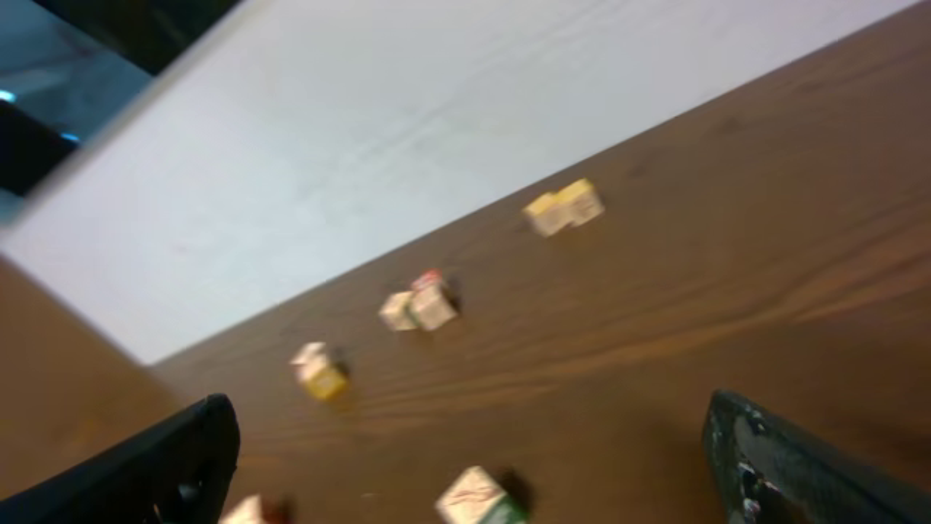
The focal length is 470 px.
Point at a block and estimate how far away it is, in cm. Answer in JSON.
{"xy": [579, 201], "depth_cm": 45.6}
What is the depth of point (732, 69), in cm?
48.9
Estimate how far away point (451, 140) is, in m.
0.59
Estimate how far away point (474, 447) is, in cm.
32.4
